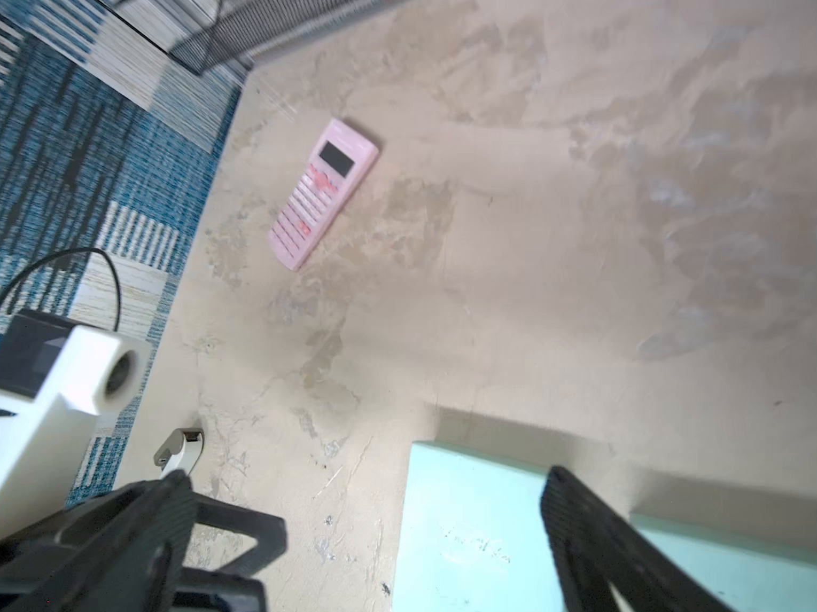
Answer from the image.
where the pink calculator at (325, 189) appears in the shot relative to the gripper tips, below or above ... above
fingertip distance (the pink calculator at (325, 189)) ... 343 millimeters
